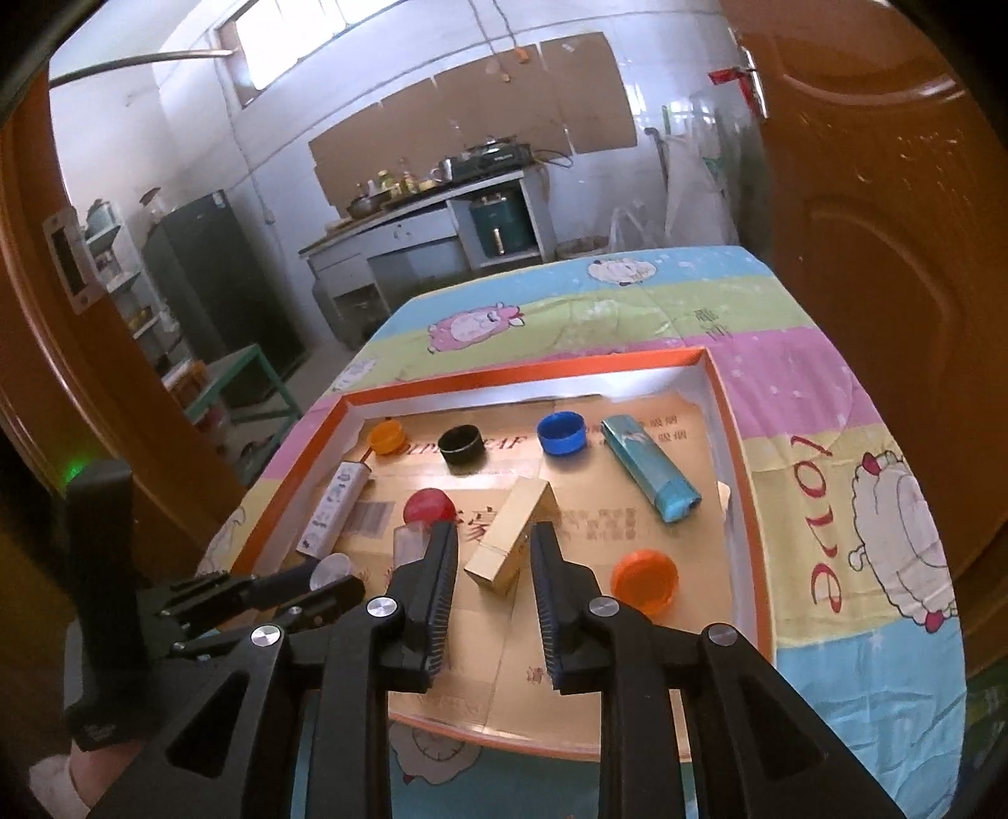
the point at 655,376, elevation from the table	2 cm
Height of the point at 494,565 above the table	2 cm
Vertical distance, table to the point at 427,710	0 cm
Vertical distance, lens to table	17 cm
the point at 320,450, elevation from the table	2 cm
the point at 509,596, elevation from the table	0 cm
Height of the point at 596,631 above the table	9 cm
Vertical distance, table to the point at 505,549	2 cm
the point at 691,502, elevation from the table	2 cm
